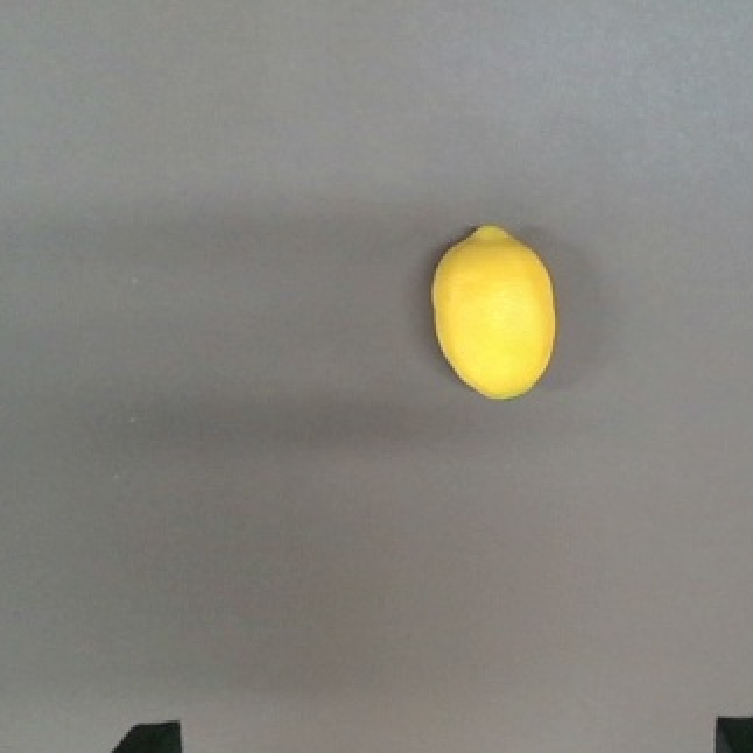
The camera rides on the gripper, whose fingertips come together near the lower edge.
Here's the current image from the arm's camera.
In the picture from the camera on the wrist, what's the up/down difference between the lemon and the gripper's direction line, in millimeters? Answer in JSON. Count down as positive.
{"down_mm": -85}
sideways move needed to align with the lemon, in millimeters? Answer in JSON. Count right as positive.
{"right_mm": 4}
The lemon: still ahead of the fingertips after they advance 710 millimetres in the direction they face? Answer in JSON.
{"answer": false}
